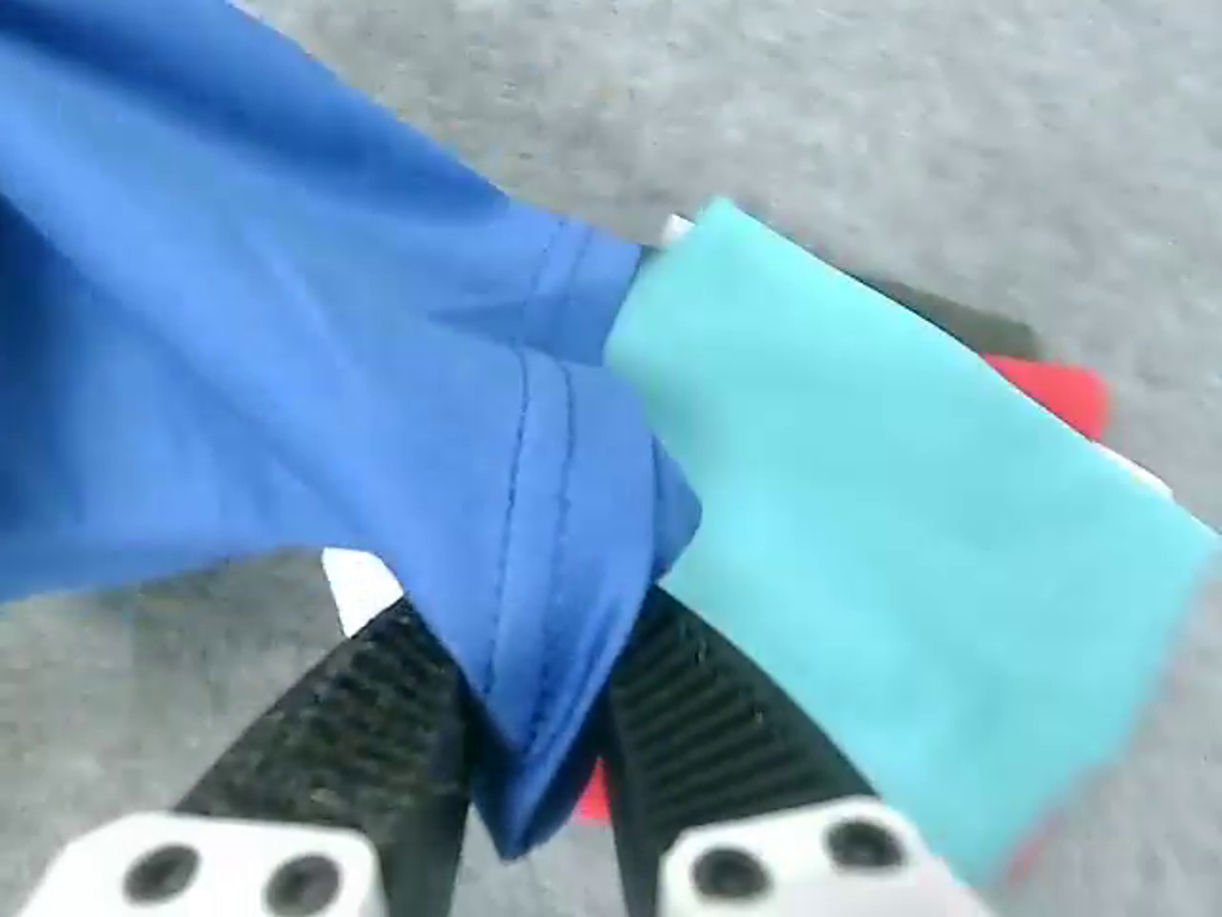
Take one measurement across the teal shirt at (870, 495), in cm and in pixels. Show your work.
Physical span ~ 17.4 cm
Edge pixels: (641, 275), (1124, 738)
Span in the image = sqrt((1124 - 641)**2 + (738 - 275)**2) = 669 px
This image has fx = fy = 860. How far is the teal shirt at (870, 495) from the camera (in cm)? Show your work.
Distance = focal length * physical span / span in the image = 860 * 17.4 / 669 = 22.4 cm
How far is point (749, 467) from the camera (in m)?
0.24
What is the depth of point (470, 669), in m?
0.11
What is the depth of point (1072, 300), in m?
0.31
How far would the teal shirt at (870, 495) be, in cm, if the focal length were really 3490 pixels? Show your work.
Distance = focal length * physical span / span in the image = 3490 * 17.4 / 669 = 90.8 cm
